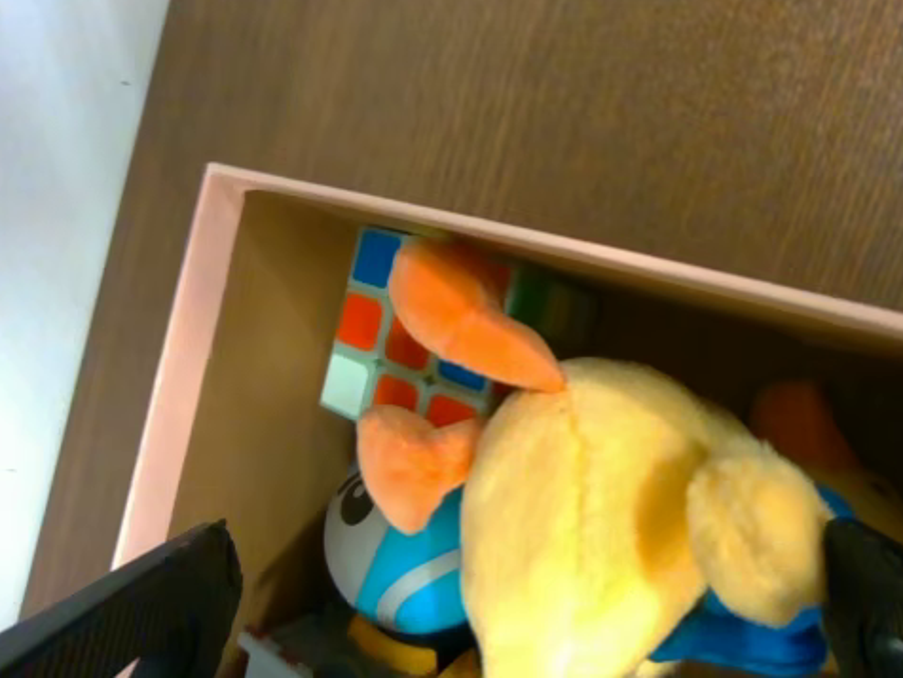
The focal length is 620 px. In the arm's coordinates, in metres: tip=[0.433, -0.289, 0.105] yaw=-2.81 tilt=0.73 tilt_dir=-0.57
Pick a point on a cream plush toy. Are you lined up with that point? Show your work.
Cream plush toy: at (636, 508)
Where the gripper would land, going straight down: (578, 533)
Offset right in the image ≈ 0.009 m
Offset up in the image ≈ 0.005 m
Image right, in the arm's axes = (cos(yaw), sin(yaw)) = (cos(-2.81), sin(-2.81)) = (-0.946, -0.326)
Image up, in the arm's axes = (-sin(yaw), cos(yaw)) = (0.326, -0.946)
Move = offset right × image right + offset up × image up = 0.009 × (-0.946, -0.326) + 0.005 × (0.326, -0.946) = (-0.007, -0.008) m
Goal = tip + move = (0.433, -0.289) + (-0.007, -0.008) = (0.426, -0.297) m
Length of the move = √((-0.007)² + (-0.008)²) = 0.011 m
Lined up (within 0.02 m)? 0.011 < 0.02, so yes
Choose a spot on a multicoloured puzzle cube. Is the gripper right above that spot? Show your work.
Multicoloured puzzle cube: at (384, 373)
Where the gripper would land, going straight down: (578, 533)
Offset right in the image ≈ -0.077 m
Offset up in the image ≈ 0.032 m
Image right, in the arm's axes = (cos(yaw), sin(yaw)) = (cos(-2.81), sin(-2.81)) = (-0.946, -0.326)
Image up, in the arm's axes = (-sin(yaw), cos(yaw)) = (0.326, -0.946)
Move = offset right × image right + offset up × image up = -0.077 × (-0.946, -0.326) + 0.032 × (0.326, -0.946) = (0.083, -0.005) m
Goal = tip + move = (0.433, -0.289) + (0.083, -0.005) = (0.516, -0.294) m
Length of the move = √(0.083² + (-0.005)²) = 0.083 m
Lined up (within 0.02 m)? 0.083 ≥ 0.02, so no
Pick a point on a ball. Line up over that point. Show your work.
Ball: at (397, 572)
Where the gripper would land, going straight down: (578, 533)
Offset right in the image ≈ -0.067 m
Offset up in the image ≈ -0.023 m
Image right, in the arm's axes = (cos(yaw), sin(yaw)) = (cos(-2.81), sin(-2.81)) = (-0.946, -0.326)
Image up, in the arm's axes = (-sin(yaw), cos(yaw)) = (0.326, -0.946)
Move = offset right × image right + offset up × image up = -0.067 × (-0.946, -0.326) + (-0.023) × (0.326, -0.946) = (0.056, 0.044) m
Goal = tip + move = (0.433, -0.289) + (0.056, 0.044) = (0.489, -0.245) m
Length of the move = √(0.056² + 0.044²) = 0.071 m
Already lined up (within 0.02 m)? 0.071 ≥ 0.02, so no
